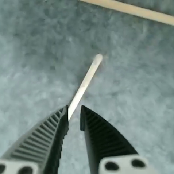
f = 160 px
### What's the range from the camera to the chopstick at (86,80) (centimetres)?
17.4

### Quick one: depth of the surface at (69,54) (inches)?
6.7

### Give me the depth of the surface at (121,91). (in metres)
0.174

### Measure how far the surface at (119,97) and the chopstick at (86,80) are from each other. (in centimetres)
4.0

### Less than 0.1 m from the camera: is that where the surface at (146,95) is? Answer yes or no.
no

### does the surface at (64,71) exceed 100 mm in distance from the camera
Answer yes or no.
yes

